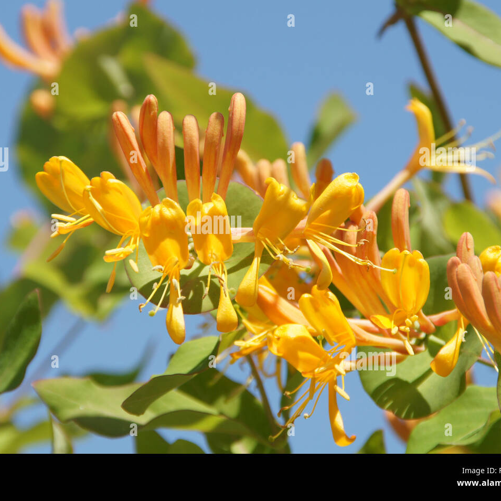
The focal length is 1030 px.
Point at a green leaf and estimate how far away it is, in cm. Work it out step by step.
Pixel: (121, 423)
Opposite edges: (37, 392), (252, 430)
Apparent span = √((252 - 37)² + (430 - 392)²) = 218 px
Physical span ≈ 7.6 cm
Depth = focal length × physical span / apparent span = 1030 × 7.6 / 218 = 35.9 cm
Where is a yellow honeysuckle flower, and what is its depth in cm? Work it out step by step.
Pixel: (167, 258)
Opposite edges: (161, 201), (178, 343)
Apparent span = √((178 - 161)² + (343 - 201)²) = 143 px
Physical span ≈ 4.2 cm
Depth = focal length × physical span / apparent span = 1030 × 4.2 / 143 = 30.3 cm
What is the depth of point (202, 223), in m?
0.30
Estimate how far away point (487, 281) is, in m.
0.30
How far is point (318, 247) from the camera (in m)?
0.32
